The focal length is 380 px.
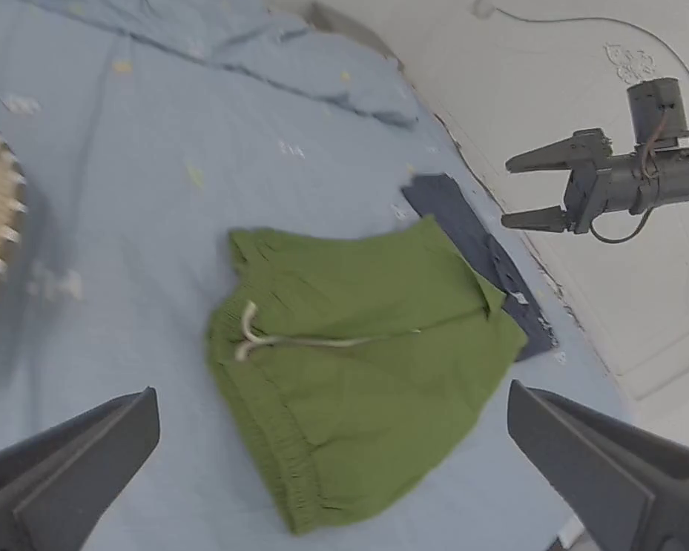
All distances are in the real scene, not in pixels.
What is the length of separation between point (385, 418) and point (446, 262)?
0.327 m

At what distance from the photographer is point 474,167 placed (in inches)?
45.10

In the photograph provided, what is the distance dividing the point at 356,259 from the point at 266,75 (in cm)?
47.6

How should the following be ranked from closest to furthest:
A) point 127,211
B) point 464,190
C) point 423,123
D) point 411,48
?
1. point 127,211
2. point 464,190
3. point 423,123
4. point 411,48

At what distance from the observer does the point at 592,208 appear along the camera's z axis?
316 millimetres

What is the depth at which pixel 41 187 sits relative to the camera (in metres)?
0.303

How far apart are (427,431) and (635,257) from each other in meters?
0.798

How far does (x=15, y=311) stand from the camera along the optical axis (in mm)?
241

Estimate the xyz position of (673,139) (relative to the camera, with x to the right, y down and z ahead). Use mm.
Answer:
(323, -117, 288)

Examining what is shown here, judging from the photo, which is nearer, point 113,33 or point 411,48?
point 113,33

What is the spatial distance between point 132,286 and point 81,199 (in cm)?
10.9

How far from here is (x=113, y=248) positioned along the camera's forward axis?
12.88 inches

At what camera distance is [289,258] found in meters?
0.402

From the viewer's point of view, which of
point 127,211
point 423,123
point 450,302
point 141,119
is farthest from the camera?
point 423,123

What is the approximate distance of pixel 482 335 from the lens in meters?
0.585

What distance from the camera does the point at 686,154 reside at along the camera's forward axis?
29.5 centimetres

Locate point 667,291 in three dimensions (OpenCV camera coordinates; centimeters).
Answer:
(76.3, 6.8, 76.5)

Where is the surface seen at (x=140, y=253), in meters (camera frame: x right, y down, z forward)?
(-0.195, -0.016, 0.342)

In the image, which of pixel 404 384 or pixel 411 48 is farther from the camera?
pixel 411 48

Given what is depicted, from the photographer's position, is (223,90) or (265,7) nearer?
(223,90)

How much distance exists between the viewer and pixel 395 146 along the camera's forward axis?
884 millimetres

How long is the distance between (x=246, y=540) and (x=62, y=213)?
0.320 m

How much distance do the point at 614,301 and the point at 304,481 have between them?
0.916 meters
